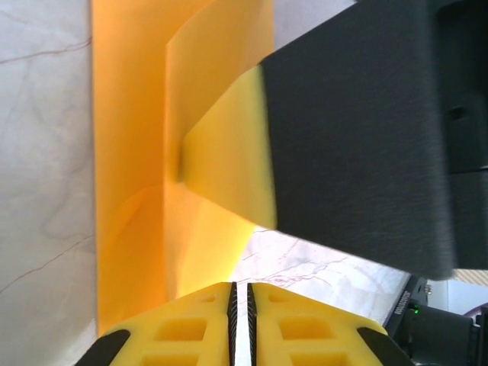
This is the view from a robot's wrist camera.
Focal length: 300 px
The sheet at (130,152) is positioned to the gripper's left.
For the jaws to point directly at the sheet at (130,152), the camera frame direction is up.
The approach-axis offset between the TCP and the sheet at (130,152) is 27 mm.
